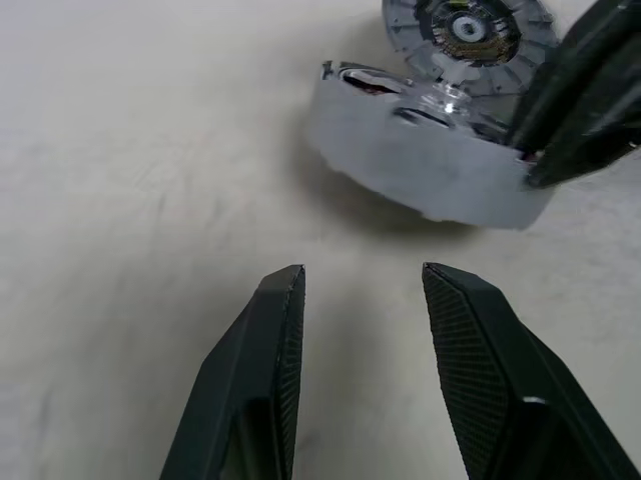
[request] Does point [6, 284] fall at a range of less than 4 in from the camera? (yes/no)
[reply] No
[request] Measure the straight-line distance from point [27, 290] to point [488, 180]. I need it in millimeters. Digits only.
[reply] 164
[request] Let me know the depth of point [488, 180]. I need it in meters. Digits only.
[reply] 0.122
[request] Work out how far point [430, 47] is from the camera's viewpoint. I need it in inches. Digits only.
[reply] 7.0
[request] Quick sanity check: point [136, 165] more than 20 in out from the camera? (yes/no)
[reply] No
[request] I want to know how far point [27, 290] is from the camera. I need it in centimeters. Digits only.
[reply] 14.1
